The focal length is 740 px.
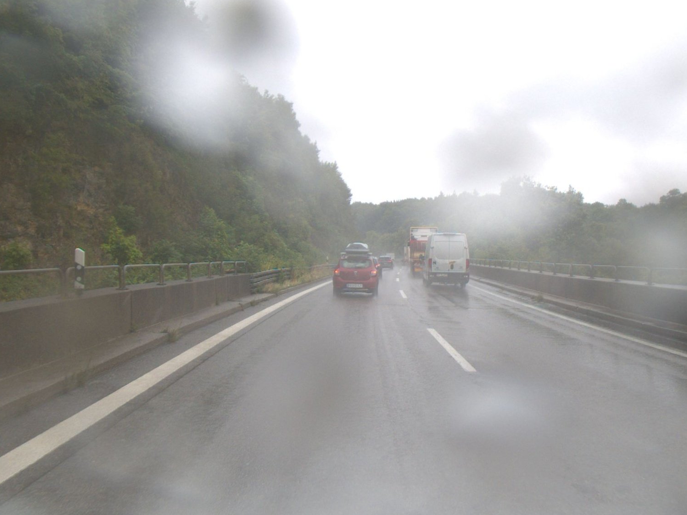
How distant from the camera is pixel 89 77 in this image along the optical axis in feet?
109

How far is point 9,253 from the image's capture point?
25689mm

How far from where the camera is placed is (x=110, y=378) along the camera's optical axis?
9309 mm

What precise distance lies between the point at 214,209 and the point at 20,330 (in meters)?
35.2

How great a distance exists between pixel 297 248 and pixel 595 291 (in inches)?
1677

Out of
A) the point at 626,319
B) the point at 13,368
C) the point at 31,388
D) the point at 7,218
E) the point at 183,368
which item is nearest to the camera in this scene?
the point at 31,388

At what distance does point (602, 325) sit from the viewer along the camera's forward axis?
54.2ft

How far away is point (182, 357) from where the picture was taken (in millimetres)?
10962

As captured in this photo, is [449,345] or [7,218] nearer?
[449,345]

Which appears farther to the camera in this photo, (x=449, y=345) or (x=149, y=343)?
(x=449, y=345)

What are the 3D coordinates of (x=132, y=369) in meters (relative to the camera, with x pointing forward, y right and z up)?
(9.96, -2.82, -1.43)

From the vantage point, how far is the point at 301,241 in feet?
208

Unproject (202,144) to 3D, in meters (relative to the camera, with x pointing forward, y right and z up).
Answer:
(50.29, -9.54, 7.31)

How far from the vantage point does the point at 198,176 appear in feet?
140

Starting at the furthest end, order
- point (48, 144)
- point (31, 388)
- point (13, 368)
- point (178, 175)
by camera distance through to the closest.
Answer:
1. point (178, 175)
2. point (48, 144)
3. point (13, 368)
4. point (31, 388)

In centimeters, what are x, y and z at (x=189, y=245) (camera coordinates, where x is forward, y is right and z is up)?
(3375, -701, 52)

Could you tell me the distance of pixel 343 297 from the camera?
26.5 m

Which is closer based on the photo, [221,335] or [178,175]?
[221,335]

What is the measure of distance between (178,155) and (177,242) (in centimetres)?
856

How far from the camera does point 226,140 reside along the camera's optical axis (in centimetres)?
4972

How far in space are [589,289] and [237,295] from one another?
1094cm

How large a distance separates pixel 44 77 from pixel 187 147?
13846 millimetres

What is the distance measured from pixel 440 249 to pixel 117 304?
77.4ft
